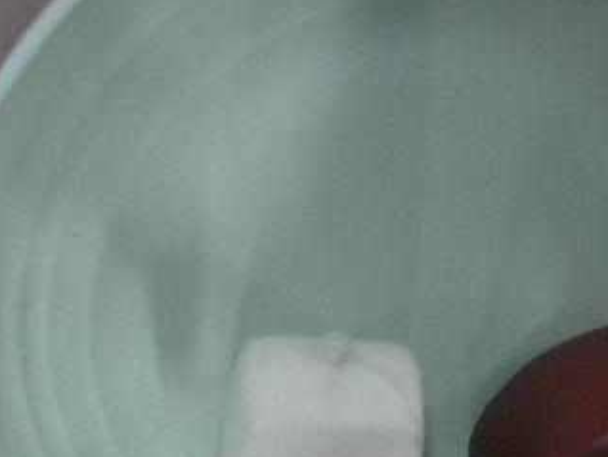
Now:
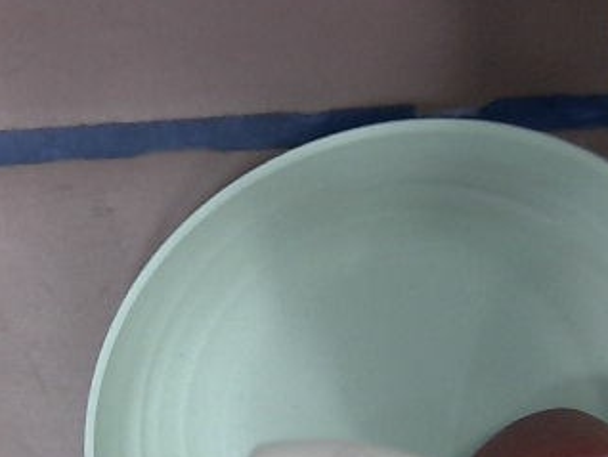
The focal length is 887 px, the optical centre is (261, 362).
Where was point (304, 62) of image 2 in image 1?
out of view
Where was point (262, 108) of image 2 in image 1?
out of view
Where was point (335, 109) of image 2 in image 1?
out of view
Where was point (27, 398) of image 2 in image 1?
out of view
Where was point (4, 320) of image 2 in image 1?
out of view
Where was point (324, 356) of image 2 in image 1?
[302, 230]
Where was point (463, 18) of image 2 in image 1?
out of view
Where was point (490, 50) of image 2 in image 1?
out of view
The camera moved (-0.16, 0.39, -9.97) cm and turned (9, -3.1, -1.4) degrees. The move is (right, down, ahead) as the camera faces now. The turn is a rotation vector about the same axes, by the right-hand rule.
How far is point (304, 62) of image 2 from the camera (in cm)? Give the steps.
Same point in image 1: out of view, so can't triangulate
Estimated depth ~ 25.6 cm
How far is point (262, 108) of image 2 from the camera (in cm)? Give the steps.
Same point in image 1: out of view, so can't triangulate
Estimated depth ~ 26.0 cm
